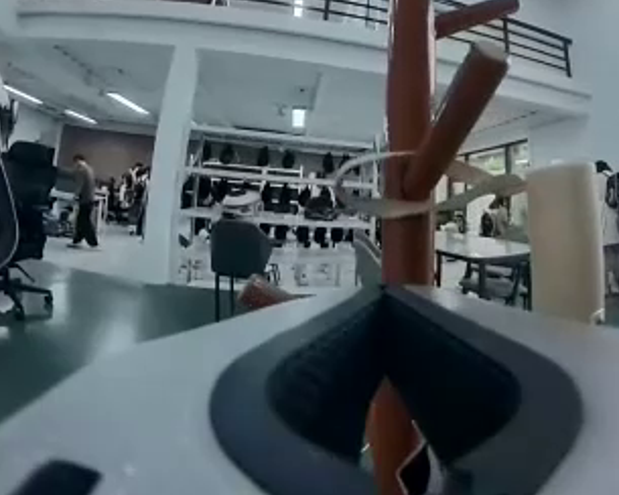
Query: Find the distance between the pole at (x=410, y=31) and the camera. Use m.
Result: 0.153 metres
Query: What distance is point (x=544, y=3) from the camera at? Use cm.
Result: 282.1 centimetres
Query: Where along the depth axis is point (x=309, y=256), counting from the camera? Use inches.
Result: 142.5 inches
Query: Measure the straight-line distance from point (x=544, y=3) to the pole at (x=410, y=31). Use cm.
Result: 568.4 centimetres
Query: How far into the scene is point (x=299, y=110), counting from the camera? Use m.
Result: 4.316 metres
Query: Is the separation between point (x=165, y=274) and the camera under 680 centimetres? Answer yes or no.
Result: yes
